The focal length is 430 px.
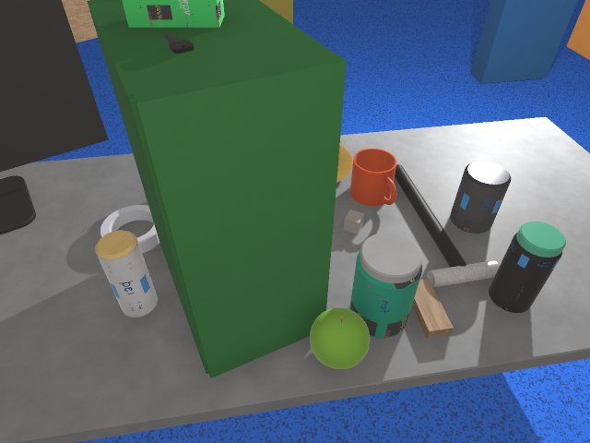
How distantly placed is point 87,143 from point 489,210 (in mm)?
756

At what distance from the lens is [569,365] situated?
4.065 feet

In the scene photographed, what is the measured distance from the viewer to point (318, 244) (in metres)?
0.492

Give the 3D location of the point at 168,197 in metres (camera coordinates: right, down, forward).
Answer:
(-0.107, -0.021, 0.362)

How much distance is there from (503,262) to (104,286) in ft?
1.981

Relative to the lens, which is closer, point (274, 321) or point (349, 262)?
point (274, 321)

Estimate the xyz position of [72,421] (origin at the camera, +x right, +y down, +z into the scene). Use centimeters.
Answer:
(-27.2, 24.4, 52.6)

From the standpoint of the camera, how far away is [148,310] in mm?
635

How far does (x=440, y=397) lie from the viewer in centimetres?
116.9

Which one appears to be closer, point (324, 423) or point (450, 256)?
point (450, 256)

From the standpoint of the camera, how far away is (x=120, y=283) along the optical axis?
1.903ft

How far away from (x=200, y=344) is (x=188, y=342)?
90 millimetres

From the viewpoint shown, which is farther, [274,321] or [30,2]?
[30,2]

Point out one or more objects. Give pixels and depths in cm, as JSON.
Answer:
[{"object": "can", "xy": [479, 197], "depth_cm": 71.2}, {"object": "mug", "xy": [373, 183], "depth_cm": 78.7}, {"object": "block", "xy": [353, 221], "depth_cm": 75.2}]

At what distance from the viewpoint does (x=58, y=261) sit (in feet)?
2.360

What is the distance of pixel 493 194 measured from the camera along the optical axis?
0.702 m

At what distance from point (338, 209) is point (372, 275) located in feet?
0.970

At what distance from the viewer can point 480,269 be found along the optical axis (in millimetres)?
672
